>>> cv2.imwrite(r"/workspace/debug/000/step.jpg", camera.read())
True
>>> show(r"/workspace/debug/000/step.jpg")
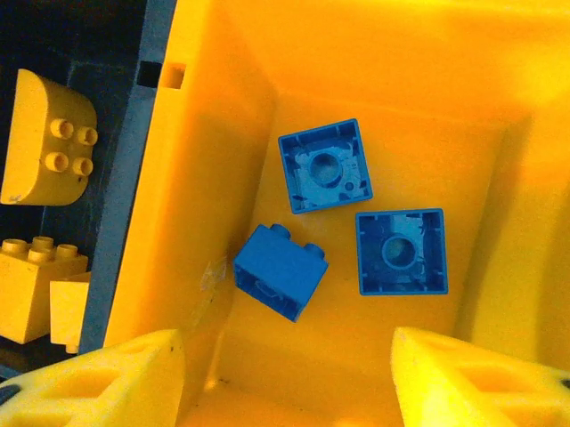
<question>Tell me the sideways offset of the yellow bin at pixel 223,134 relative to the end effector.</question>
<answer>left 2.0 centimeters</answer>
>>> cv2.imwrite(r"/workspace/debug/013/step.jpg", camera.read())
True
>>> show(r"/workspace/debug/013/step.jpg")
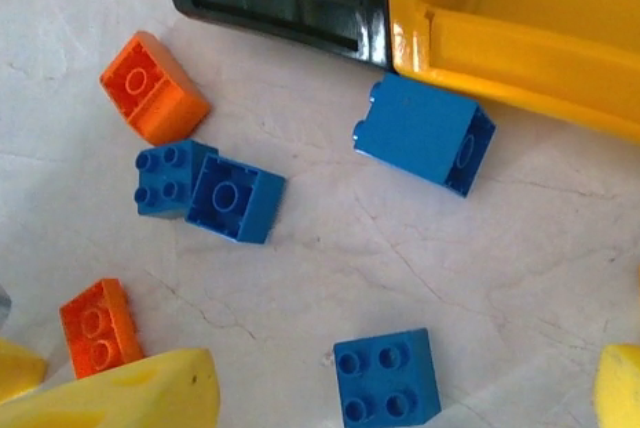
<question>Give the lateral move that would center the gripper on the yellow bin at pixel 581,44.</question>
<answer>right 5.4 centimeters</answer>
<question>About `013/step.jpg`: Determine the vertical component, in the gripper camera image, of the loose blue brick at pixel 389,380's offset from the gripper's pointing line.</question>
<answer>down 7.8 centimeters</answer>
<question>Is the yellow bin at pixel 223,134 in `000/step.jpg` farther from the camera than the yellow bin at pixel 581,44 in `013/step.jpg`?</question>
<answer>no</answer>
